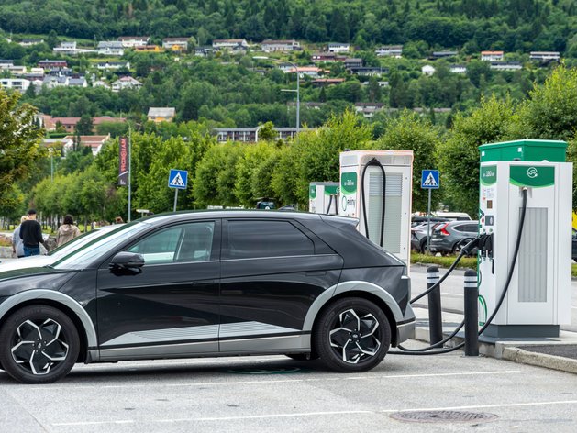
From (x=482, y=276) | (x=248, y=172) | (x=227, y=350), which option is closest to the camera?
(x=227, y=350)

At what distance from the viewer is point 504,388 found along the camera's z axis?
34.6 feet

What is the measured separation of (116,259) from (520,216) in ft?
16.2

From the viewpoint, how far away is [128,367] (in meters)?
12.1

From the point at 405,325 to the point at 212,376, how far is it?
2.06 meters

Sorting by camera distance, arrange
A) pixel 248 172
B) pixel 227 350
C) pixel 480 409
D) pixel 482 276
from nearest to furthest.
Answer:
pixel 480 409
pixel 227 350
pixel 482 276
pixel 248 172

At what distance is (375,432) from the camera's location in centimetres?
830

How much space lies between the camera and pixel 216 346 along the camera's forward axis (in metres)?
11.0

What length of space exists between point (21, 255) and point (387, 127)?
37.4 m

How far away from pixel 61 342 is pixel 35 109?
128 ft

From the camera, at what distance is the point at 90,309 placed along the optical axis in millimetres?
10619

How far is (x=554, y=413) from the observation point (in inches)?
363

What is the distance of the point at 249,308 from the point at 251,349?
0.41 m

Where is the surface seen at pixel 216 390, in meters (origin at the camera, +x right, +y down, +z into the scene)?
(-0.65, 1.59, 10.34)

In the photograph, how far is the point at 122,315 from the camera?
1071cm

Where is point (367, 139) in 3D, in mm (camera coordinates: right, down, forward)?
(4051, -3933, 58089)

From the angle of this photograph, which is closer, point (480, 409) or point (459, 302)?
point (480, 409)

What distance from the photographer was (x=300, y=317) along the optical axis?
11.3 metres

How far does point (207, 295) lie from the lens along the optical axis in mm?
10970

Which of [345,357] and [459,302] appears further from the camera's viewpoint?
[459,302]

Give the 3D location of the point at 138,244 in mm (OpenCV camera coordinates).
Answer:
(-1456, 271, 10955)

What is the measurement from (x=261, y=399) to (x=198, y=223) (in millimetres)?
2136

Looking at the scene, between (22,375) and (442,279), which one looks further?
(442,279)
